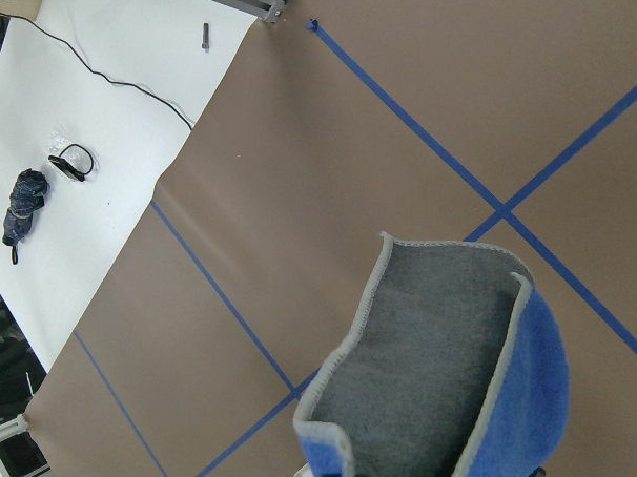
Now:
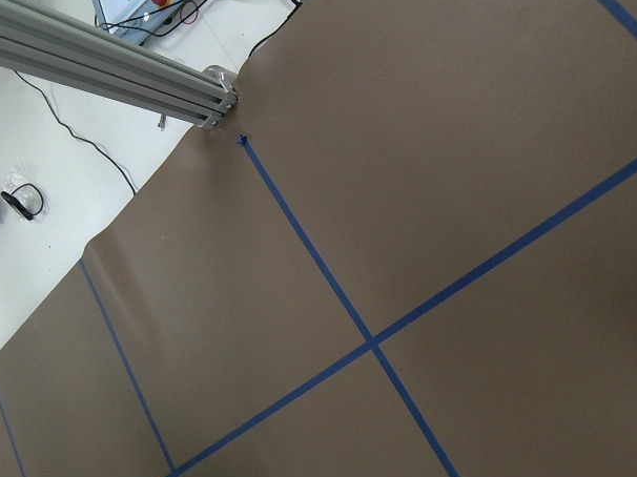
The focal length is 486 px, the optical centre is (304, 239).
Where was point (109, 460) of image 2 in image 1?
[222, 393]
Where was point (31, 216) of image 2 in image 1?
[82, 177]
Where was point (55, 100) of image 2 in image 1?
[82, 48]
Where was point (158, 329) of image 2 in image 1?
[251, 252]
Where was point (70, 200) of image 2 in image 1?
[121, 150]
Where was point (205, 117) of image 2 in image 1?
[268, 6]
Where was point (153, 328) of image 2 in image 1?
[246, 252]
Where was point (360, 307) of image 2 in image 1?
[483, 175]
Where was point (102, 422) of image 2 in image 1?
[207, 358]
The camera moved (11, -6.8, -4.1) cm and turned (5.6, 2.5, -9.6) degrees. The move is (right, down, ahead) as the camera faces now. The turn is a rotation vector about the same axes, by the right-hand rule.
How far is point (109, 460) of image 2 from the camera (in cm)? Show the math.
Same point in image 1: (222, 393)
Lens distortion: small
With the camera's turn undone = (222, 393) rotated by (-5.6, -2.5, 9.6) degrees = (167, 430)
Disparity in x = 167 - 109 = 58 px
Pixels from centre = 167 - 304 = -137 px
Depth = (focal length * move right - pixels from centre * move ahead) / disparity = (486 * 11 - (-137) * (-4.1)) / 58 = (5346 - 561.7) / 58 = 4784.3 / 58 = 82.5 cm
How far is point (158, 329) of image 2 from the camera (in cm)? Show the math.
Same point in image 1: (251, 252)
Lens distortion: small
With the camera's turn undone = (251, 252) rotated by (-5.6, -2.5, 9.6) degrees = (224, 289)
Disparity in x = 224 - 158 = 66 px
Pixels from centre = 224 - 304 = -80 px
Depth = (focal length * move right - pixels from centre * move ahead) / disparity = (486 * 11 - (-80) * (-4.1)) / 66 = (5346 - 328) / 66 = 5018 / 66 = 76.0 cm
